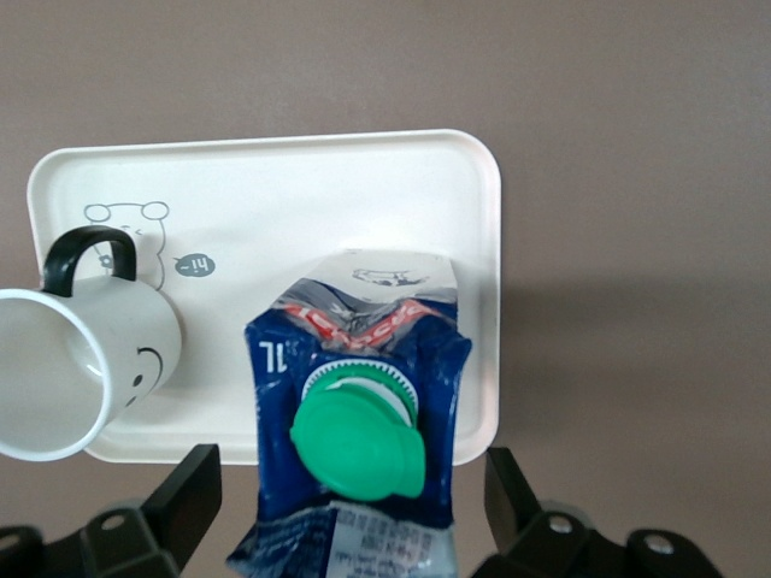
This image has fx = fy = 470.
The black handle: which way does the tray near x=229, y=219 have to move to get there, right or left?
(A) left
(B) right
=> A
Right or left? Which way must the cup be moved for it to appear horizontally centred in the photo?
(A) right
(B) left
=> A
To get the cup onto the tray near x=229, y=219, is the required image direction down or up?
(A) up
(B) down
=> A
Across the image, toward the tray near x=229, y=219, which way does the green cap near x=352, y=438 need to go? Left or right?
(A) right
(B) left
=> B
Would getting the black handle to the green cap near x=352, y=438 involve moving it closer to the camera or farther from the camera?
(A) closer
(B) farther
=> A
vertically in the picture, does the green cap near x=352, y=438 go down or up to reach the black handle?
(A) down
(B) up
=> B
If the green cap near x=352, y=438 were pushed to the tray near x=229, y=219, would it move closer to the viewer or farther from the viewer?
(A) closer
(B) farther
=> B
